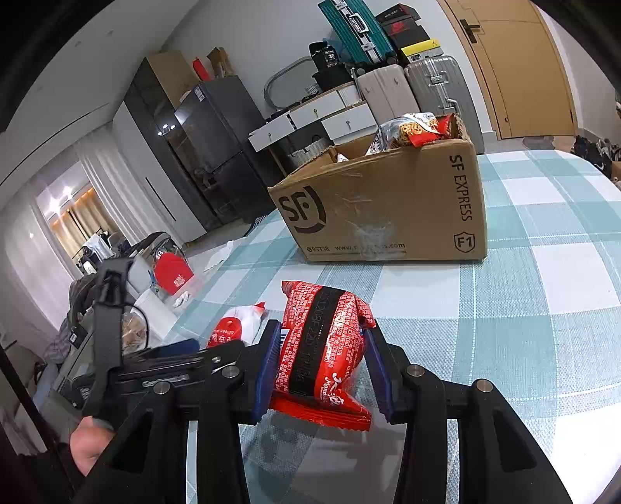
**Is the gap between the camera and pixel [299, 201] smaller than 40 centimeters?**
yes

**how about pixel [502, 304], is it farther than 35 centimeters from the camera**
no

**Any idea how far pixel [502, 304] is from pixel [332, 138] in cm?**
184.4

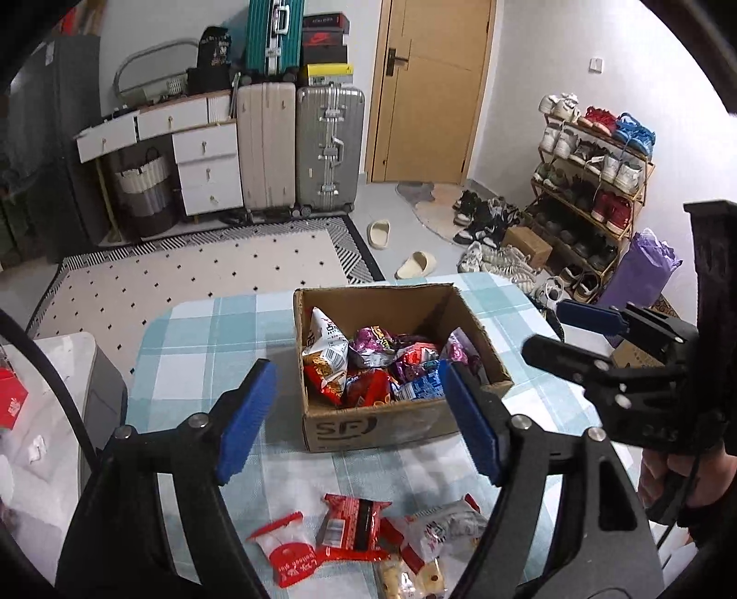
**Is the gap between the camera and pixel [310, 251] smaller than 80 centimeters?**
no

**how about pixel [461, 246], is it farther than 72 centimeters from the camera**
yes

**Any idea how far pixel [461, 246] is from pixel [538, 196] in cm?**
81.5

